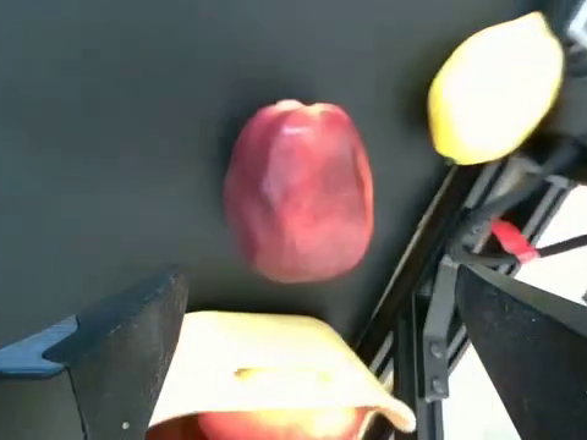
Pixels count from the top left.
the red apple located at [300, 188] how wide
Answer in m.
0.065 meters
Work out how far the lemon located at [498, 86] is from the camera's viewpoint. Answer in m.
0.176 meters
